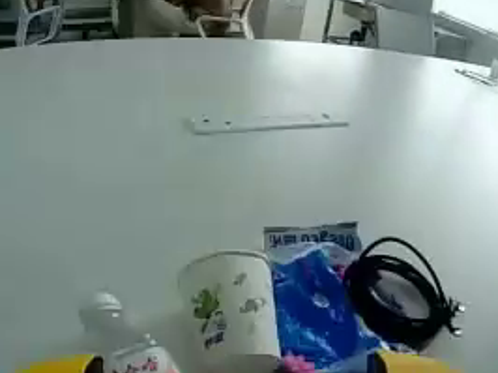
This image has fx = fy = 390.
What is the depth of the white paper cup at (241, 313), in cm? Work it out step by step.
Actual size ≈ 5.6 cm
Opposite edges: (192, 321), (274, 309)
Apparent size = √((274 - 192)² + (321 - 309)²) = 83 px
Depth = focal length · actual size / apparent size = 390 · 5.6 / 83 = 26.3 cm
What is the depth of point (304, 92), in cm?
80.0
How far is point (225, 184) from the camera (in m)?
0.474
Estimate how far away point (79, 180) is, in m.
0.443
